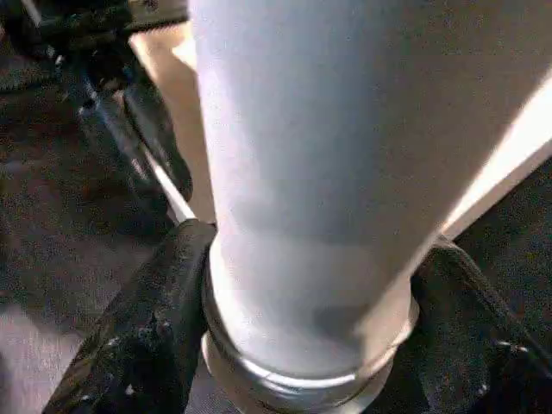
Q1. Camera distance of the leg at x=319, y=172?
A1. 1.8in

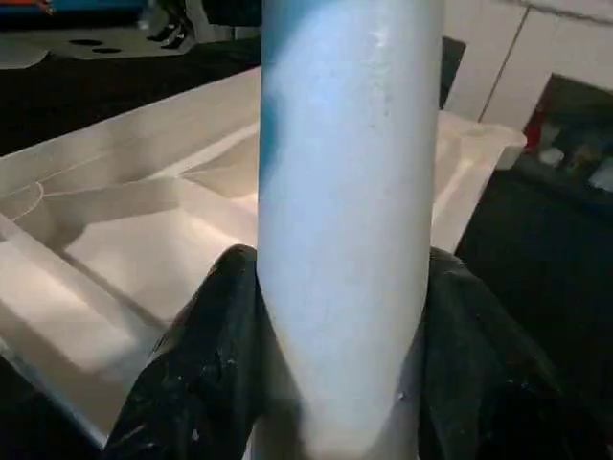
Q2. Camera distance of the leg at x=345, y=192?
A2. 3.0in

